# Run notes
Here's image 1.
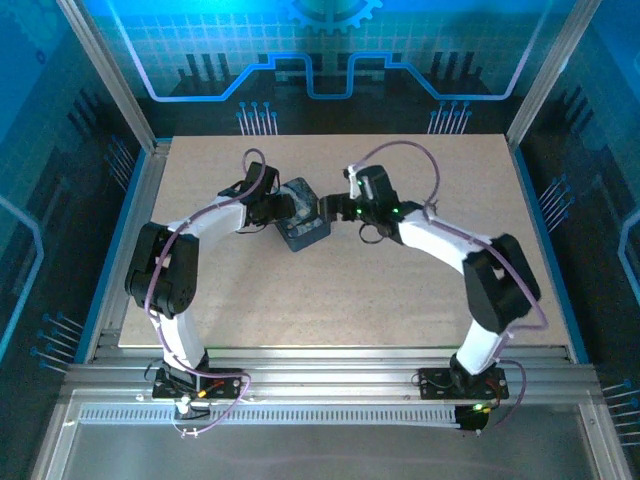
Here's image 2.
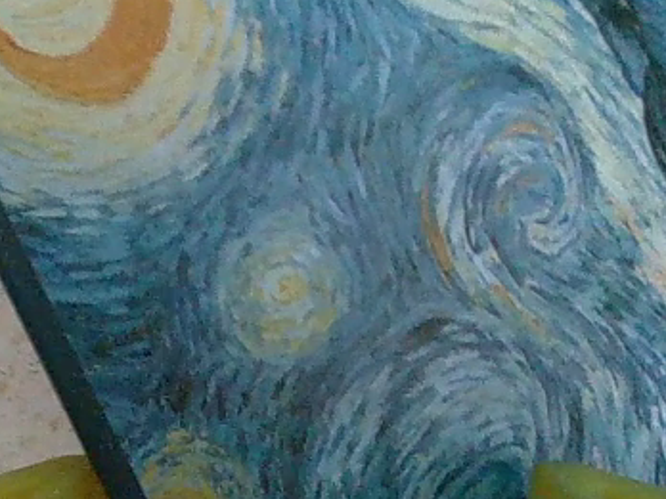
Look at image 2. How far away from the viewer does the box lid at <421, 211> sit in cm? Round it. Roughly 9 centimetres.
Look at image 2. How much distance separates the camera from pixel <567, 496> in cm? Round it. Approximately 8 centimetres.
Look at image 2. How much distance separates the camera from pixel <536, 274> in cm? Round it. Approximately 10 centimetres.
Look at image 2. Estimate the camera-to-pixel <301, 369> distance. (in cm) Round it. Roughly 9 centimetres from the viewpoint.
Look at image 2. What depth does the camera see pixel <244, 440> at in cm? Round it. 8 centimetres.
